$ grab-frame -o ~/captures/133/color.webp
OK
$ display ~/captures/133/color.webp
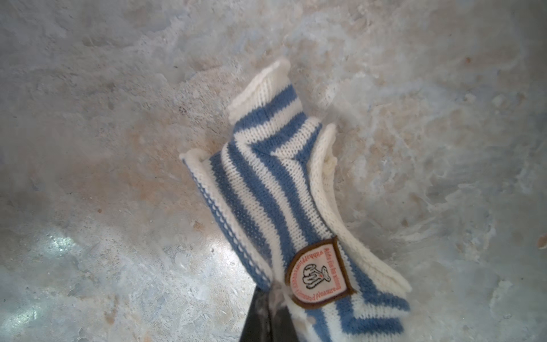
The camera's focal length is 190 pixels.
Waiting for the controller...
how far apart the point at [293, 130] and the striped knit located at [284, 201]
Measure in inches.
A straight line from the point at [293, 130] to the striped knit located at [284, 201] would be 1.7 in long.
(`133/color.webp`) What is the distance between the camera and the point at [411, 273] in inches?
From the look of it, the point at [411, 273] is 5.5 in from the camera.
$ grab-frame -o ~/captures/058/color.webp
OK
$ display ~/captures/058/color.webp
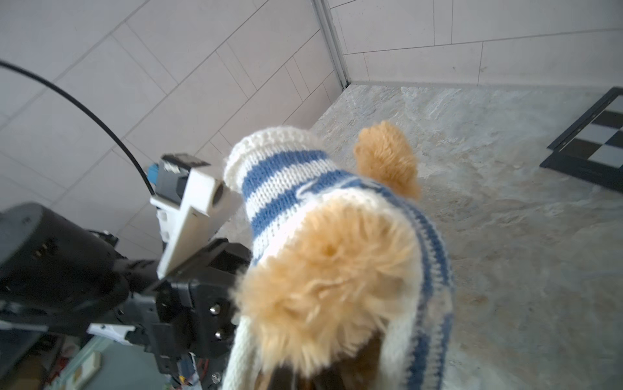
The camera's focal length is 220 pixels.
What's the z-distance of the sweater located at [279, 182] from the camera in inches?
Relative to the camera, the sweater located at [279, 182] sits at a depth of 3.5 in.
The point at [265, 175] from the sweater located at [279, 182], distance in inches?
As the crow flies, the point at [265, 175] to the sweater located at [279, 182] is 0.3 in.
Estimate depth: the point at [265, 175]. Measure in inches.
Seen from the camera, the point at [265, 175] lies at a depth of 3.6 in.
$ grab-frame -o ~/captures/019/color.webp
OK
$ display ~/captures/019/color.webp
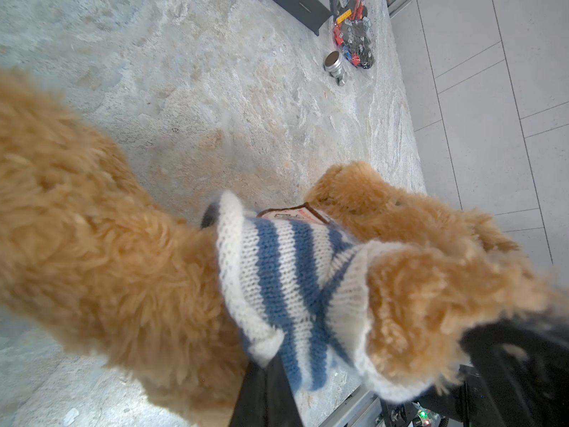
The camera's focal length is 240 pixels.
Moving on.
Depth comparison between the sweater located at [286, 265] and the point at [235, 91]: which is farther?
Comparing the point at [235, 91] and the sweater located at [286, 265], the more distant object is the point at [235, 91].
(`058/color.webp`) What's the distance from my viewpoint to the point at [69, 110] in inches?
The distance between the lens and the point at [69, 110] is 17.7 in.
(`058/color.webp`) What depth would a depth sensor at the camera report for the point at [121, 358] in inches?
The camera is separated from the point at [121, 358] by 22.0 in.
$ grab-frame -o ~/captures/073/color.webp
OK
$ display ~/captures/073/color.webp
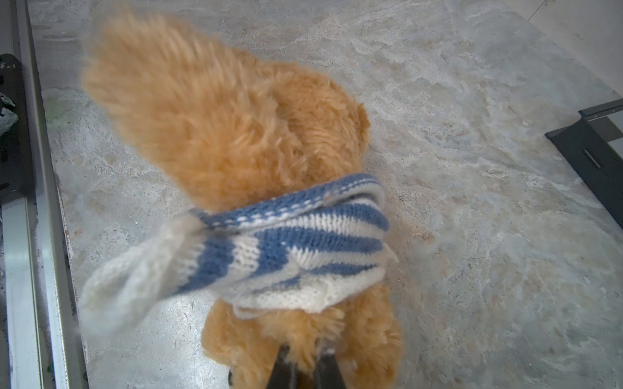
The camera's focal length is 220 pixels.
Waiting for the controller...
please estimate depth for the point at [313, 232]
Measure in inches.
In this image, the depth of the point at [313, 232] is roughly 2.8 in.
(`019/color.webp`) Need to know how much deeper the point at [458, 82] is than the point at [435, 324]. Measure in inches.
Relative to the camera, the point at [458, 82] is deeper than the point at [435, 324] by 21.6 in.
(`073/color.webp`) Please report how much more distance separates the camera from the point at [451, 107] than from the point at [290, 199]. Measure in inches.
The distance from the camera to the point at [451, 107] exceeds that to the point at [290, 199] by 9.6 in.
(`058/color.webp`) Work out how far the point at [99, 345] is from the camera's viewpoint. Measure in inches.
In camera coordinates, the point at [99, 345] has a depth of 24.9 in.
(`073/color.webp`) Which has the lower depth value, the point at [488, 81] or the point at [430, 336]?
Comparing the point at [488, 81] and the point at [430, 336], the smaller distance from the camera belongs to the point at [430, 336].
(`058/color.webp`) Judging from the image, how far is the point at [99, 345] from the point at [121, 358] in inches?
The actual distance between the point at [99, 345] and the point at [121, 358] is close to 5.7 in.
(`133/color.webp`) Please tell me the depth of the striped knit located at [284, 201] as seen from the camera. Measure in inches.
Looking through the camera, the striped knit located at [284, 201] is about 4.8 in away.
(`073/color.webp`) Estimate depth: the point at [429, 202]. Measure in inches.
The estimated depth of the point at [429, 202] from the camera is 9.9 in.
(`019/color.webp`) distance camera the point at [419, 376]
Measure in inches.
From the look of it, the point at [419, 376] is 3.0 in from the camera.
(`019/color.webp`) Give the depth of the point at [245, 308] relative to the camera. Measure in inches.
The point at [245, 308] appears at a camera distance of 3.0 in.
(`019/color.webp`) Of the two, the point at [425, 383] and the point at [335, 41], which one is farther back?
Depth comparison of the point at [425, 383] and the point at [335, 41]: the farther is the point at [335, 41].
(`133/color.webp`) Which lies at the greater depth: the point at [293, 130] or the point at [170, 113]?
When the point at [293, 130] and the point at [170, 113] are compared by camera distance, the farther is the point at [170, 113].
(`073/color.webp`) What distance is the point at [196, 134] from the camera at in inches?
The distance from the camera to the point at [196, 134] is 2.3 in.
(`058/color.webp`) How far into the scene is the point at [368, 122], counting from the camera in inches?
The point at [368, 122] has a depth from the camera of 23.2 in.
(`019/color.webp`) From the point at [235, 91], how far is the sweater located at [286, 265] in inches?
The direct distance between the point at [235, 91] and the sweater located at [286, 265] works out to 9.7 in.
